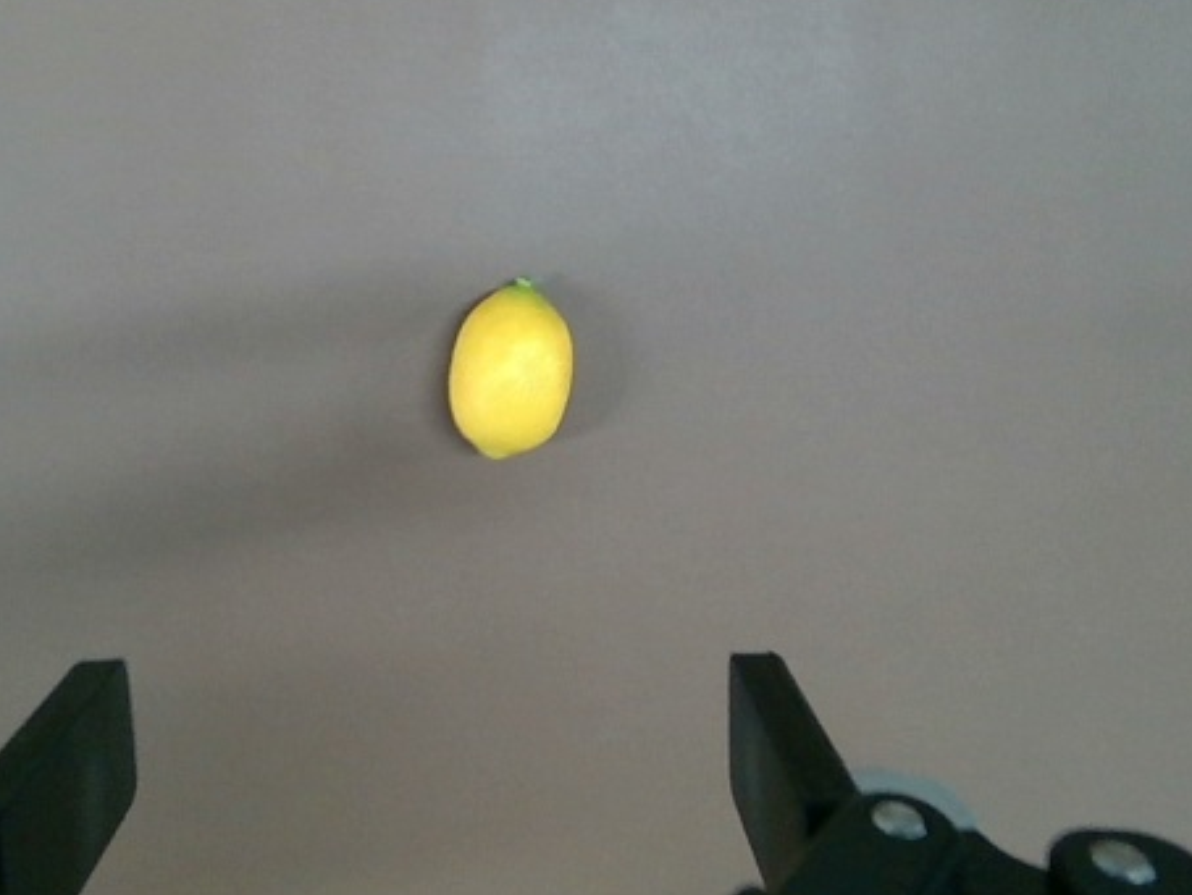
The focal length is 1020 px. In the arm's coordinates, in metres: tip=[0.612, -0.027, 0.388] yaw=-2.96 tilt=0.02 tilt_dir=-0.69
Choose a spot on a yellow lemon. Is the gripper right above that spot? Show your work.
Yellow lemon: pixel (513, 355)
Going straight down, the gripper lands at: (482, 354)
Offset right in the picture ≈ 0.015 m
Offset up in the picture ≈ 0.000 m
Picture right, in the arm's axes = (cos(yaw), sin(yaw)) = (cos(-2.96), sin(-2.96)) = (-0.984, -0.181)
Picture up, in the arm's axes = (-sin(yaw), cos(yaw)) = (0.181, -0.984)
Move = offset right × picture right + offset up × picture up = 0.015 × (-0.984, -0.181) + 0.000 × (0.181, -0.984) = (-0.015, -0.003) m
Goal = tip + move = (0.612, -0.027) + (-0.015, -0.003) = (0.597, -0.030) m
Distance to move = √((-0.015)² + (-0.003)²) = 0.015 m
Lined up (within 0.02 m)? 0.015 < 0.02, so yes
